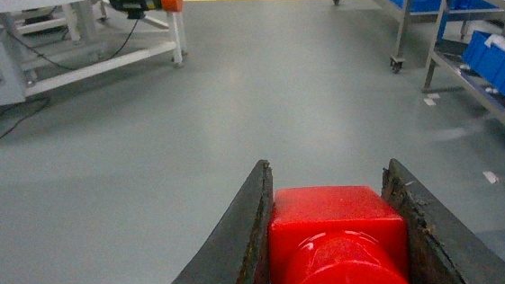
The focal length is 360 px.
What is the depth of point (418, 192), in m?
0.081
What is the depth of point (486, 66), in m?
1.755
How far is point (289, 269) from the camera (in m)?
0.075
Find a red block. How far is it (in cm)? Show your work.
Pixel: (338, 241)
Endpoints: (270, 246), (406, 246)
Size in the image = 406 - 270 = 136 px
Actual size ≈ 3.1 cm
Depth = focal length × actual size / size in the image = 360 × 3.1 / 136 = 8.2 cm
